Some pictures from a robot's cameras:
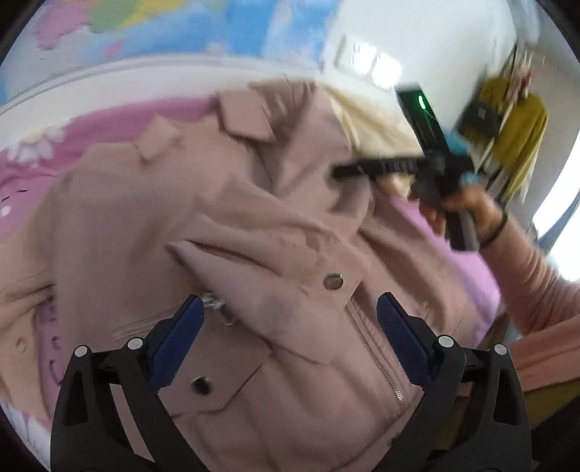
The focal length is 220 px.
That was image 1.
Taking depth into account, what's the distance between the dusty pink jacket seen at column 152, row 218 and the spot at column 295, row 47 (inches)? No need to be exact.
That's roughly 16 in.
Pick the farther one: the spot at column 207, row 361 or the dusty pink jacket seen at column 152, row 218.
The dusty pink jacket seen at column 152, row 218 is the more distant one.
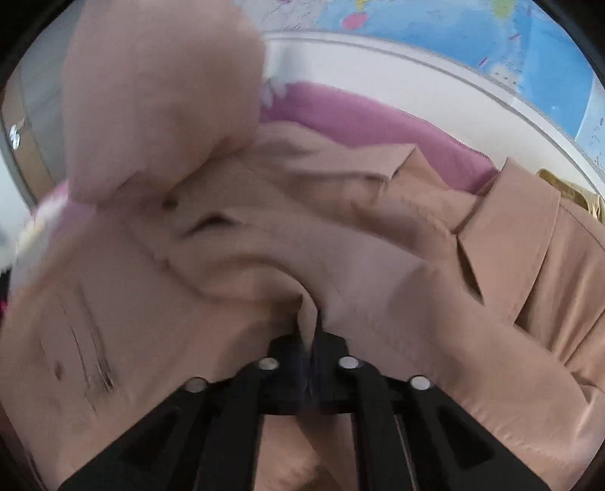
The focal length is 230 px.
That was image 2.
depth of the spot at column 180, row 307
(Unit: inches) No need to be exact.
Somewhere near 4 in.
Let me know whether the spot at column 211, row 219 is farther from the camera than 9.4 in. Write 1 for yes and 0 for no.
0
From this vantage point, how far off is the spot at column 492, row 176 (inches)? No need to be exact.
Roughly 7 in.
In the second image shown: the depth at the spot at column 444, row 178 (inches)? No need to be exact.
It's about 8 in away.
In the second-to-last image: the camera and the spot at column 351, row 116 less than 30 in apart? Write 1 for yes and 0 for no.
1
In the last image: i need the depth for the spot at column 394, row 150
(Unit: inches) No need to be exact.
Around 7 in.
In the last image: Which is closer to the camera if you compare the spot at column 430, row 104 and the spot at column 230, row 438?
The spot at column 230, row 438 is closer to the camera.
